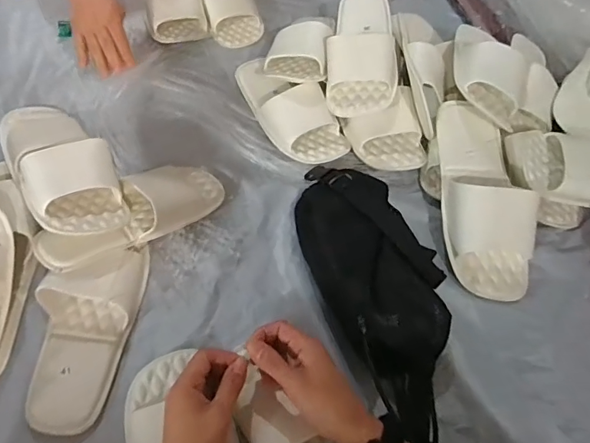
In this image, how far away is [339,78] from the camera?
643 millimetres

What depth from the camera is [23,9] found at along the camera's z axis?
729mm

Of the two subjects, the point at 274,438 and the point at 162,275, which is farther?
the point at 162,275

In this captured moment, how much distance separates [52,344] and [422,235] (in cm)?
46.7

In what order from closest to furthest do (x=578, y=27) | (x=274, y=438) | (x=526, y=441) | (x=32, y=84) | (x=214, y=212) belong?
(x=274, y=438)
(x=526, y=441)
(x=214, y=212)
(x=32, y=84)
(x=578, y=27)

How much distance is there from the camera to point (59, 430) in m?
0.450

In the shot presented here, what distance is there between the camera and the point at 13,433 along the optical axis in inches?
17.95

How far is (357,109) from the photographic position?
62.5 centimetres

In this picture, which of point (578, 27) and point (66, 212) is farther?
point (578, 27)

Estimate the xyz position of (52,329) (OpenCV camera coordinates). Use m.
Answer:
(-0.268, 0.118, 0.491)

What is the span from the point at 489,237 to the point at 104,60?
609mm

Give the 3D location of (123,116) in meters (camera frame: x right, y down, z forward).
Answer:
(-0.255, -0.156, 0.643)

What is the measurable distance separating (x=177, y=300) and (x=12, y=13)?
0.596m

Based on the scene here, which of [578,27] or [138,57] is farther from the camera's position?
[578,27]

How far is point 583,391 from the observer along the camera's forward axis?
52.4 cm

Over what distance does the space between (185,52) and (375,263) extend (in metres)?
0.473

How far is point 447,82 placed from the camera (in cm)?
66.7

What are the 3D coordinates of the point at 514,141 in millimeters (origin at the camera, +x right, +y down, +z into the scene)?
(314, -116, 638)

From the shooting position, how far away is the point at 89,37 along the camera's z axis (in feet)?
2.160

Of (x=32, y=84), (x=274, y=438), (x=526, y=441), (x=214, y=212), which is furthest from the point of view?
(x=32, y=84)

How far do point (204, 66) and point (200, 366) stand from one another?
0.489 m

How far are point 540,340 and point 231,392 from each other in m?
0.379

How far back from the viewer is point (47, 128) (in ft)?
1.853
